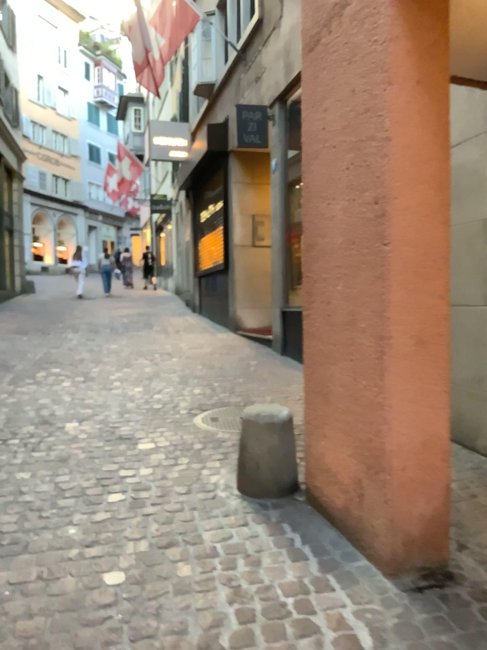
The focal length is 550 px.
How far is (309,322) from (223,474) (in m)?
1.10

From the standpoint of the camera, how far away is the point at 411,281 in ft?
6.75

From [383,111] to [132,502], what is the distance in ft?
6.94

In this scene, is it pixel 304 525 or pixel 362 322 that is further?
pixel 304 525

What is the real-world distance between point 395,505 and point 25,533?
162 centimetres

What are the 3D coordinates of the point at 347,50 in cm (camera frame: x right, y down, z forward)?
(44, -111, 226)

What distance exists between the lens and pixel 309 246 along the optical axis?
2.56 meters

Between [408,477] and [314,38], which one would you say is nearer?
[408,477]

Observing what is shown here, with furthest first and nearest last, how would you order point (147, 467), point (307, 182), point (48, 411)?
point (48, 411) > point (147, 467) > point (307, 182)

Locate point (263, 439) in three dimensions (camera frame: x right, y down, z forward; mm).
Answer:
(107, 611, 2748)

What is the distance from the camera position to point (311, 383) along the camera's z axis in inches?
98.7

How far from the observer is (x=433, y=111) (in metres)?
2.03

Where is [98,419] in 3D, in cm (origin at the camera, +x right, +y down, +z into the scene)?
(-109, 77, 414)

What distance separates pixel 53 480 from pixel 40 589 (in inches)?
40.8

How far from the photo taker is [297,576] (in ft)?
6.77

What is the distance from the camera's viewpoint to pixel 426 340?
79.6 inches

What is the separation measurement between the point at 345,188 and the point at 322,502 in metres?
1.40

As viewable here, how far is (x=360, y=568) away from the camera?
2.10m

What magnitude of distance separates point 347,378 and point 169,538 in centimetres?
103

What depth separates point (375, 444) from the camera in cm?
211

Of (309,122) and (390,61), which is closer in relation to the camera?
(390,61)

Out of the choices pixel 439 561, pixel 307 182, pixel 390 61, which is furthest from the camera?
pixel 307 182

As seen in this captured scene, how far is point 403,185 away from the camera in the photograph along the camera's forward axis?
206 centimetres
